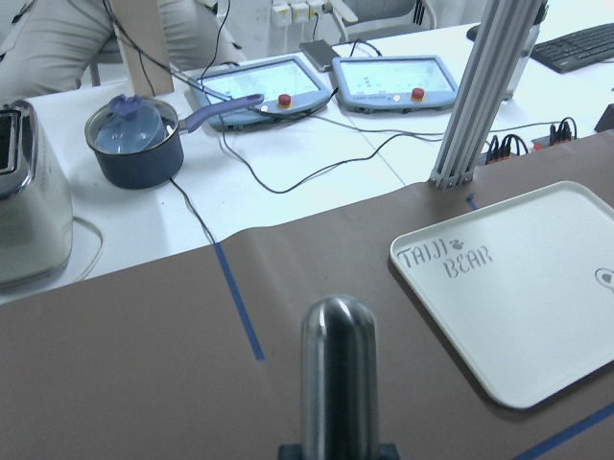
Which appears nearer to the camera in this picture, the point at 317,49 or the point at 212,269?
the point at 212,269

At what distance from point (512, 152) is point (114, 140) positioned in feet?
2.56

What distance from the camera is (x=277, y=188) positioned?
0.88 meters

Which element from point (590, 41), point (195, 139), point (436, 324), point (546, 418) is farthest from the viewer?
point (590, 41)

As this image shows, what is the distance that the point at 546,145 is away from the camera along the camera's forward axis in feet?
3.19

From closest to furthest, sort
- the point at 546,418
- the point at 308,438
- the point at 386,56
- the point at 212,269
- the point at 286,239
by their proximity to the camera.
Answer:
the point at 308,438 → the point at 546,418 → the point at 212,269 → the point at 286,239 → the point at 386,56

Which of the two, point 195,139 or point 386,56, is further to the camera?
point 386,56

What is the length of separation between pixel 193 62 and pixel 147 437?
1.12 meters

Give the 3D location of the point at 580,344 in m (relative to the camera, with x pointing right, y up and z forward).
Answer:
(0.337, -0.138, 0.548)

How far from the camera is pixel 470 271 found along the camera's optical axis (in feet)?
2.04

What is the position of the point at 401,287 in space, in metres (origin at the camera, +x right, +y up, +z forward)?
(0.126, -0.073, 0.598)

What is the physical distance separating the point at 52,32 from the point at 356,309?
4.532 ft

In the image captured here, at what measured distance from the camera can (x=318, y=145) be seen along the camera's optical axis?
3.223 ft

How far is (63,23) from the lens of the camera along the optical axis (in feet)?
3.88

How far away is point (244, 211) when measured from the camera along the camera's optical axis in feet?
2.74

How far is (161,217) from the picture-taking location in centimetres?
81.5

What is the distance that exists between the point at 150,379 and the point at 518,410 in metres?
0.41

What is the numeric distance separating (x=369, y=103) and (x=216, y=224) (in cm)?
49.4

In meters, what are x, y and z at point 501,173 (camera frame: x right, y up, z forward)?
(0.333, 0.101, 0.768)

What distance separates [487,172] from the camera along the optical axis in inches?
30.24

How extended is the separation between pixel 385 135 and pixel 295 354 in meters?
0.64

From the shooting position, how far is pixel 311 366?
0.12 meters

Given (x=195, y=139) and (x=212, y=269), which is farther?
(x=195, y=139)
